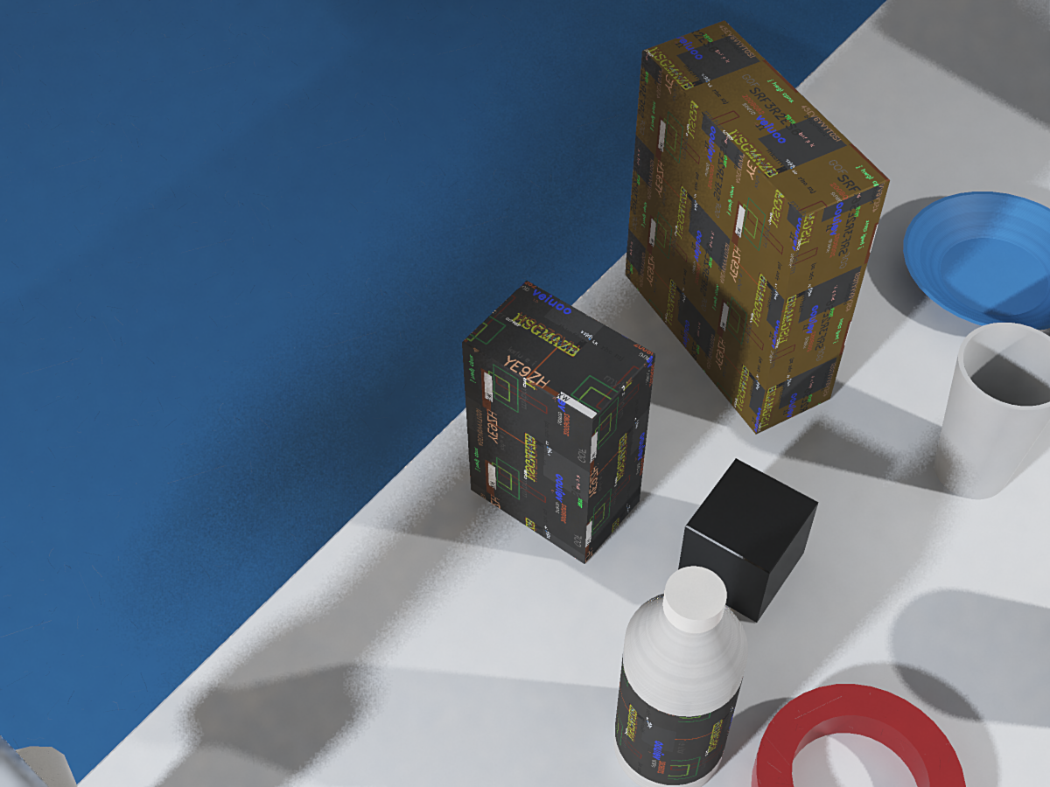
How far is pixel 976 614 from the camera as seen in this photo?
2.855 ft

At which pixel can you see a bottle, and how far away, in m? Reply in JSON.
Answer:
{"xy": [679, 682], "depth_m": 0.700}

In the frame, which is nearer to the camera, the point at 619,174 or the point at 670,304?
the point at 670,304

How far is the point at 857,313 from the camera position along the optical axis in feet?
3.36

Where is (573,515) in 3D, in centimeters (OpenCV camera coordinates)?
(3.0, 7.5, 85.9)

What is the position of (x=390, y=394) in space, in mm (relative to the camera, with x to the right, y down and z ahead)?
(-175, 2, 1830)

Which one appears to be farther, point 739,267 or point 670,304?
point 670,304

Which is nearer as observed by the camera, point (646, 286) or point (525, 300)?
point (525, 300)

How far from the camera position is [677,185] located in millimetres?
913

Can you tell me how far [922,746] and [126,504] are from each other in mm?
1179

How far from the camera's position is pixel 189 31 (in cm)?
229.7

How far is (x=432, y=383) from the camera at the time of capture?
1.84 m

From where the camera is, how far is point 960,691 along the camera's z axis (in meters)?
0.84

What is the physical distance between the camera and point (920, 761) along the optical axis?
789 millimetres

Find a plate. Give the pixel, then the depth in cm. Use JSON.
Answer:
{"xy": [983, 257], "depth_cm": 105.1}

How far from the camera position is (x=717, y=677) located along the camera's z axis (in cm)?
70.1

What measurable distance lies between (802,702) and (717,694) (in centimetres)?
12.4

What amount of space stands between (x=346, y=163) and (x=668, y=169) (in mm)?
1254

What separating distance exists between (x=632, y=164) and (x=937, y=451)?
123.6 cm
